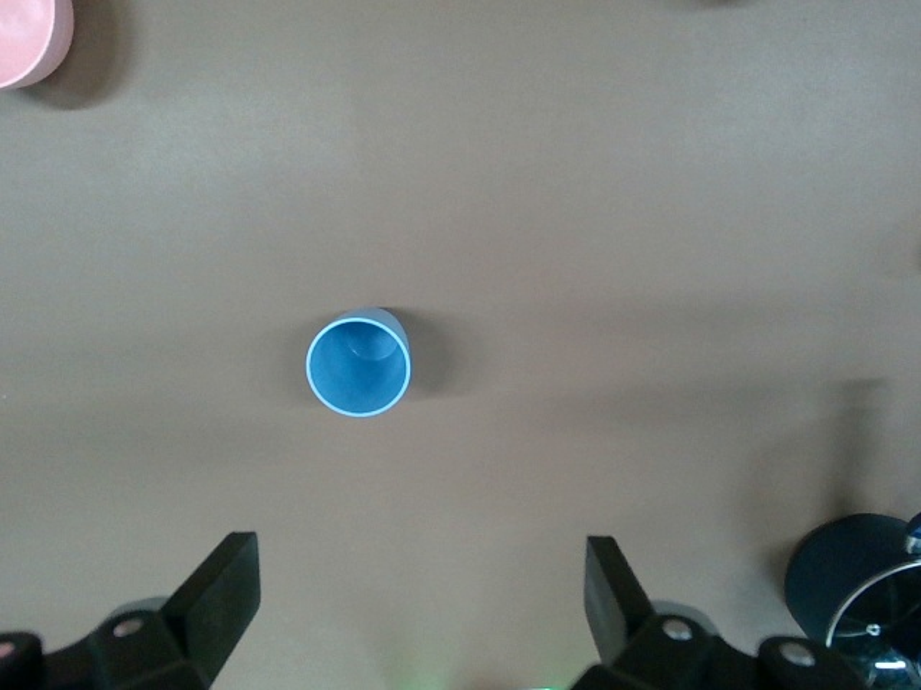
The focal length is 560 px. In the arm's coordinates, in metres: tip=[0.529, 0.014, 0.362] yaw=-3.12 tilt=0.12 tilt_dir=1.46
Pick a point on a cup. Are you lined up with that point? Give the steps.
Cup: at (360, 365)
Spot straight below the gripper: (454, 319)
Offset right in the image ≈ -0.087 m
Offset up in the image ≈ -0.040 m
Image right, in the arm's axes = (cos(yaw), sin(yaw)) = (cos(-3.12), sin(-3.12)) = (-1.000, -0.022)
Image up, in the arm's axes = (-sin(yaw), cos(yaw)) = (0.022, -1.000)
Move = offset right × image right + offset up × image up = -0.087 × (-1.000, -0.022) + (-0.040) × (0.022, -1.000) = (0.086, 0.042) m
New position = tip + move = (0.529, 0.014) + (0.086, 0.042) = (0.615, 0.056) m
Distance to move = √(0.086² + 0.042²) = 0.096 m
Lined up (within 0.02 m)? 0.096 ≥ 0.02, so no
